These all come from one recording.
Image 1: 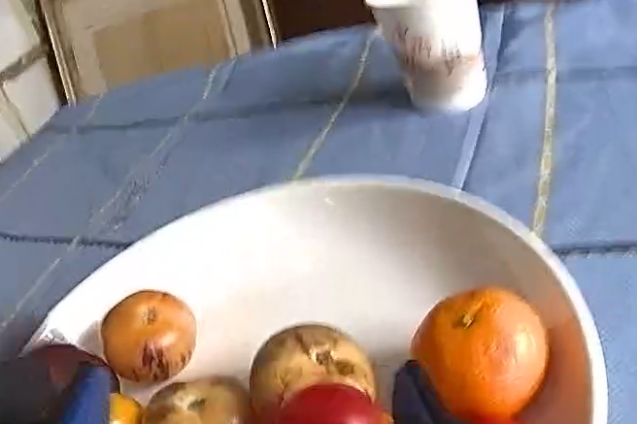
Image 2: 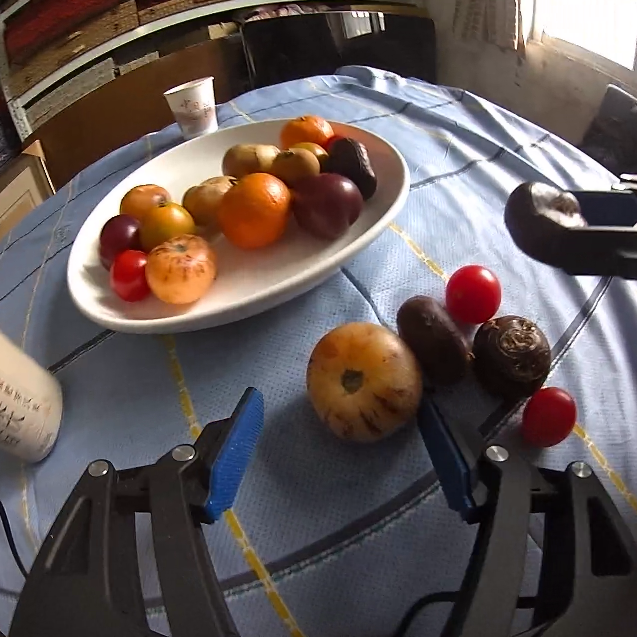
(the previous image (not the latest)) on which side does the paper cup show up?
right
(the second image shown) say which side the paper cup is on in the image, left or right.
left
